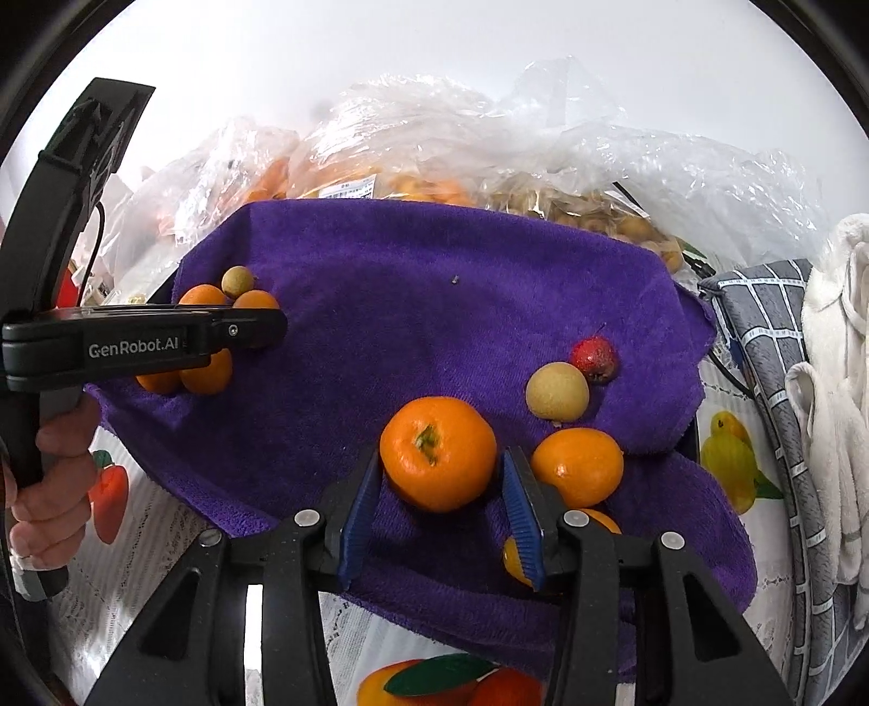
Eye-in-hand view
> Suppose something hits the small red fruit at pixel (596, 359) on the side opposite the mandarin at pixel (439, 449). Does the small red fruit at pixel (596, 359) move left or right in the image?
left
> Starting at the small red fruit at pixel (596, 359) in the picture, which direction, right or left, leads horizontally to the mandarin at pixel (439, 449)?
left
